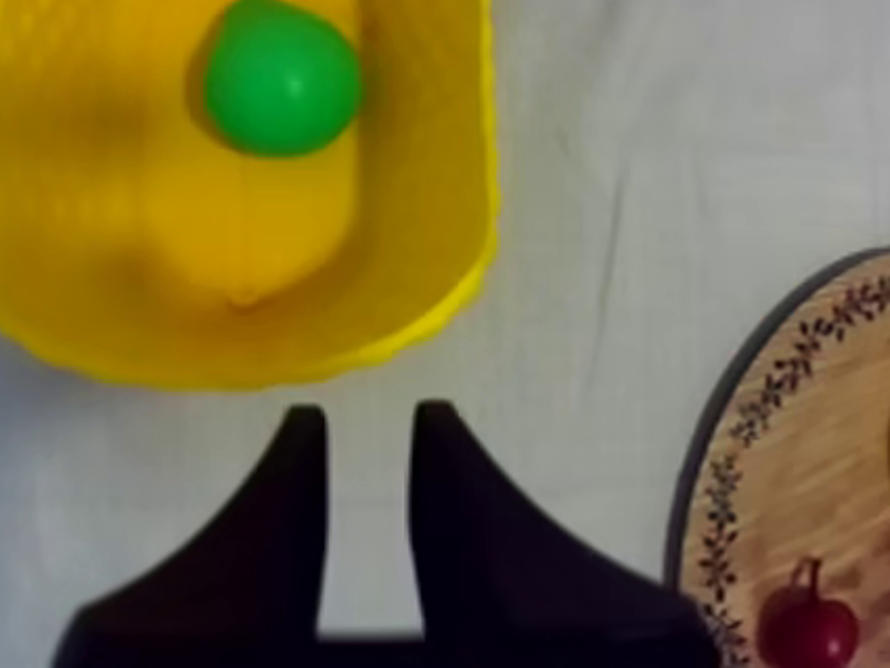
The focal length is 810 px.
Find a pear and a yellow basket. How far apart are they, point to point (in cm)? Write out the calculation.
Pear: pixel (279, 76), depth: about 32.5 cm
Yellow basket: pixel (74, 195), depth: about 33.7 cm
Difference in the image plane: about 10.3 cm
Depth difference = 33.7 - 32.5 = 1.2 cm
Total distance = sqrt(difference in the image plane^2 + depth difference^2) = sqrt(10.3^2 + 1.2^2) = 10.4 cm
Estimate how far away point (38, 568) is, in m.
0.380
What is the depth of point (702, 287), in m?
0.400
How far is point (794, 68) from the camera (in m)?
0.412
